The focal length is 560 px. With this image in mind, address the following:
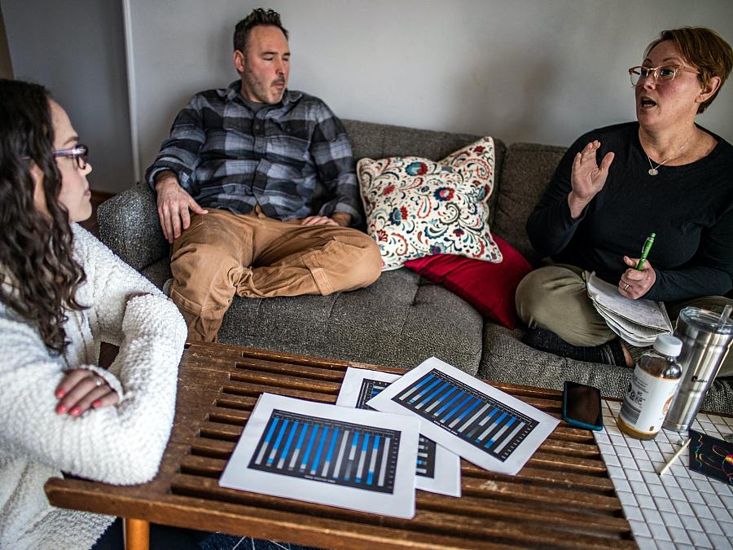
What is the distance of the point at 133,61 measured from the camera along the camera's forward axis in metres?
2.66

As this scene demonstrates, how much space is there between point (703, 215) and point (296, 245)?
1.33m

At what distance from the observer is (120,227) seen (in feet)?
5.89

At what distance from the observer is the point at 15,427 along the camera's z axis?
0.81m

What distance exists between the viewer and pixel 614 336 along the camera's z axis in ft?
5.62

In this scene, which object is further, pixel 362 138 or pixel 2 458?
pixel 362 138

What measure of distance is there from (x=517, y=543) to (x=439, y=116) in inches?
79.1

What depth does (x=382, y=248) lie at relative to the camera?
2.01 metres

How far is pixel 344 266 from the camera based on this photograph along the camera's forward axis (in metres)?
1.83

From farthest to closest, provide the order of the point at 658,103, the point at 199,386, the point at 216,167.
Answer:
the point at 216,167
the point at 658,103
the point at 199,386

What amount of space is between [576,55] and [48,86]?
2.68 metres

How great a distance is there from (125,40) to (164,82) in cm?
24

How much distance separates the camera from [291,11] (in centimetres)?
244

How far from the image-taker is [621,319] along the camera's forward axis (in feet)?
5.40

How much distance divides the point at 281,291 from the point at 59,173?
2.93 ft

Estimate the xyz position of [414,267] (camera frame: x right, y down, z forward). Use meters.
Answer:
(0.18, -0.03, 2.06)

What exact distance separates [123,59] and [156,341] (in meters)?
2.39

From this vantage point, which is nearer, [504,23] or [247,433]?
[247,433]

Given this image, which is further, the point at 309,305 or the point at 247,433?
the point at 309,305

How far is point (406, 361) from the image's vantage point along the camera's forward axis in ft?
5.52

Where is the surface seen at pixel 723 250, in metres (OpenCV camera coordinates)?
(1.11, -0.08, 1.74)

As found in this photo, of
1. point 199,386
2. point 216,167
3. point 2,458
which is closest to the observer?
point 2,458

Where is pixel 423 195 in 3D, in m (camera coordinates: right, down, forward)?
(0.21, -0.29, 2.07)
